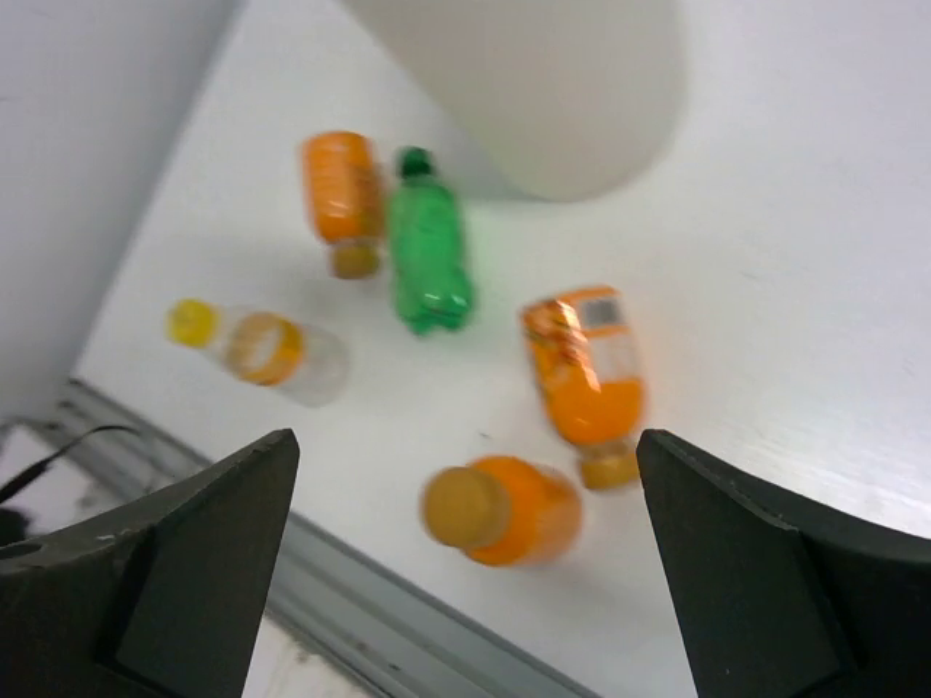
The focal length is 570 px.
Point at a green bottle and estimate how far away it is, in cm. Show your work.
Position in the image: (425, 221)
Edges: (390, 242), (463, 236)
Span in the image = √((463 − 390)² + (242 − 236)²) = 73 px
Physical span ≈ 5.8 cm
Depth = focal length × physical span / span in the image = 570 × 5.8 / 73 = 45.3 cm
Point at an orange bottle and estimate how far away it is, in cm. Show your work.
Position in the image: (502, 509)
Edges: (501, 457), (501, 564)
Span in the image = 564 − 457 = 107 px
Physical span ≈ 5.7 cm
Depth = focal length × physical span / span in the image = 570 × 5.7 / 107 = 30.4 cm
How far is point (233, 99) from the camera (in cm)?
68.4
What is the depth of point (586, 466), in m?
0.334
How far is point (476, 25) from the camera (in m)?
0.264
